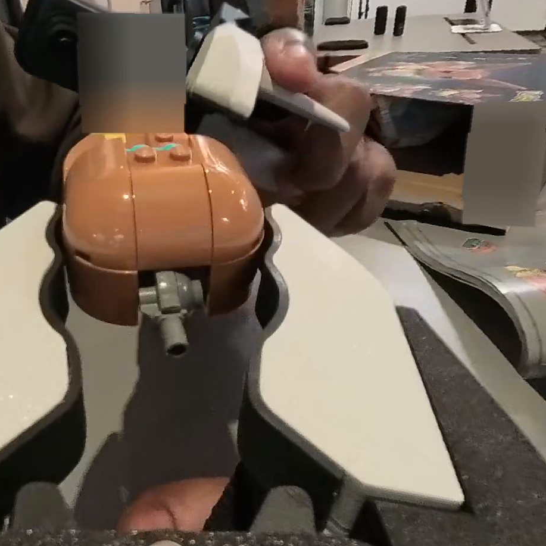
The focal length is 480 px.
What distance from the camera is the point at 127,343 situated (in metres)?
0.29

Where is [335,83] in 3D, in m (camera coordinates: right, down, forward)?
(0.023, -0.077, 0.199)

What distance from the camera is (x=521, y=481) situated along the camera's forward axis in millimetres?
75

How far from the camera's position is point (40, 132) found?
36.5cm

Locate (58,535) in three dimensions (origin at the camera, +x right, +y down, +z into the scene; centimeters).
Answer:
(-2.4, 2.9, 5.1)

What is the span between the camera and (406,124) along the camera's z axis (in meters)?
0.56

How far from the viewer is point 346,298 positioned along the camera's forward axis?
10.0 centimetres

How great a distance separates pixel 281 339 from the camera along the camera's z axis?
0.287 ft

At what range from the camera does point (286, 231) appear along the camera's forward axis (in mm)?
116

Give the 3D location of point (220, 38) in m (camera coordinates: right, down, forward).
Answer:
(-0.018, -0.077, 0.152)

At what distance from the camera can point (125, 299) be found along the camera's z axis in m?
0.10

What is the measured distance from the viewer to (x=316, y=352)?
0.09 meters
